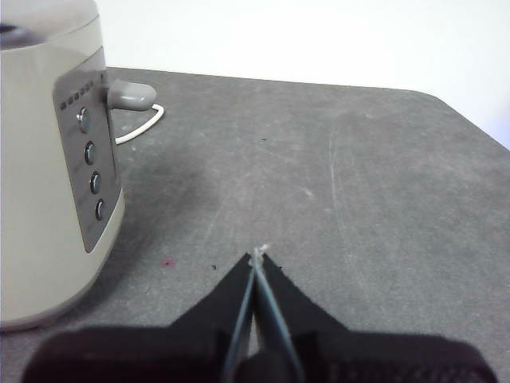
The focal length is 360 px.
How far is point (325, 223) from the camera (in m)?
0.36
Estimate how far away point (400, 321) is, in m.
0.27
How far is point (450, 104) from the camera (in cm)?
78.3
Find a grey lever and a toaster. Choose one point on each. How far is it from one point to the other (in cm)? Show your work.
Grey lever: pixel (131, 96), depth ≈ 24.2 cm
Toaster: pixel (62, 197), depth ≈ 19.7 cm
Gap across the image ≈ 7.0 cm
Depth gap = 24.2 − 19.7 = 4.5 cm
Straight-line distance = √(gap across the image² + depth gap²) = √(7.0² + 4.5²) = 8.3 cm
